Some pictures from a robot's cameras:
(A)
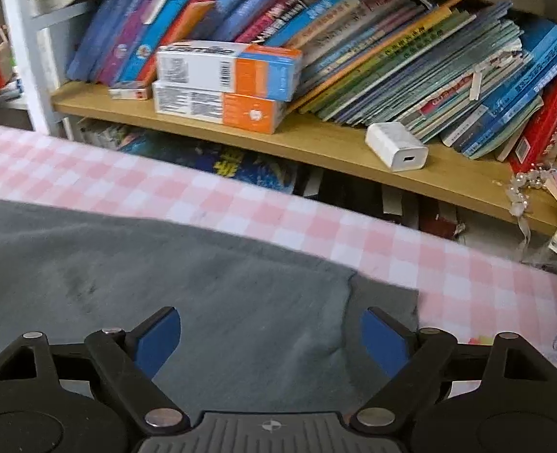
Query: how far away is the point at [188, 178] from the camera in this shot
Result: The depth is 14.5 in.
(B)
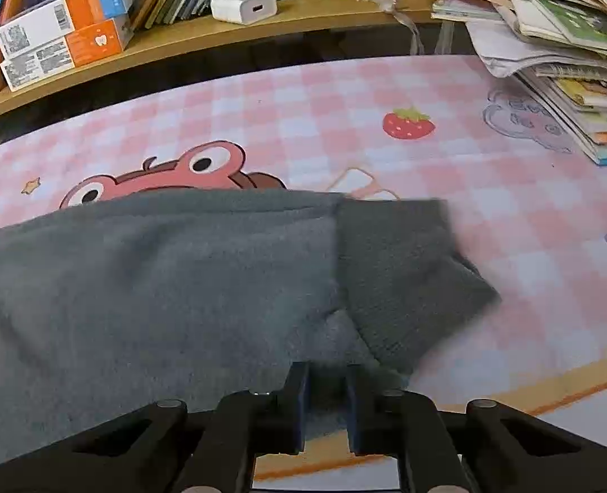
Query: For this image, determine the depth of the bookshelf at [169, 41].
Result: That's 14.2 in.
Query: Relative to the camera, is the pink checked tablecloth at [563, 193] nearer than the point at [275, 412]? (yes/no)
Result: No
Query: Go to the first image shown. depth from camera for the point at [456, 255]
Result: It's 12.2 in away.
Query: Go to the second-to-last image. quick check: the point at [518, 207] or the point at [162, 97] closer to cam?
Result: The point at [518, 207].
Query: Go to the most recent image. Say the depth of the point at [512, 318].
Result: It's about 7.0 in away.
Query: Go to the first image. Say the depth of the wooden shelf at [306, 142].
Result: I'd say 14.1 in.
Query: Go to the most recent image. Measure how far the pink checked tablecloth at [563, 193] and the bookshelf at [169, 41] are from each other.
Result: They're about 14.3 in apart.
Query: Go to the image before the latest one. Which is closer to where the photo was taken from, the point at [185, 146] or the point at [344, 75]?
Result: The point at [344, 75] is closer.
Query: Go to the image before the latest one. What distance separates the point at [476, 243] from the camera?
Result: Roughly 16.6 in from the viewpoint.
